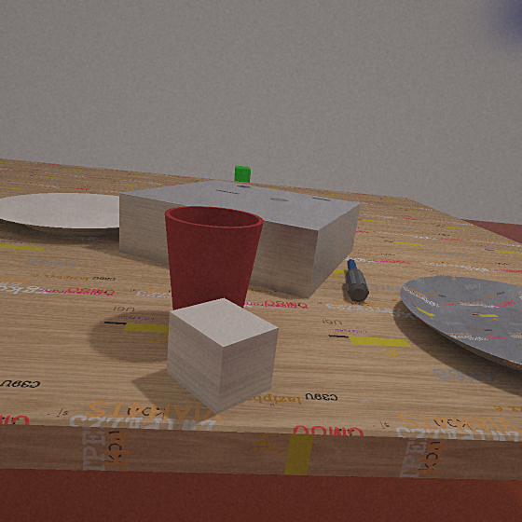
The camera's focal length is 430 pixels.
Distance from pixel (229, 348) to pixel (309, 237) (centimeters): 18.3
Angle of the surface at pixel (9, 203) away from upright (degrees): 70
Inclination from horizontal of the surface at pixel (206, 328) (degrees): 1
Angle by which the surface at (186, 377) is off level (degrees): 90
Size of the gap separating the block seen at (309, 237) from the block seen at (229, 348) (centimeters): 13.0
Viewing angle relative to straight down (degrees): 73
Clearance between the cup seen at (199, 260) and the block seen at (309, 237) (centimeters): 7.0
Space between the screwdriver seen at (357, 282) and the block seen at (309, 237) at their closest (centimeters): 1.1
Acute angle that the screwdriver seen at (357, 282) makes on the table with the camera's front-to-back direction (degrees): 6
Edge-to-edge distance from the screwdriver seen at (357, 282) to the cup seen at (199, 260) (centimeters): 11.9
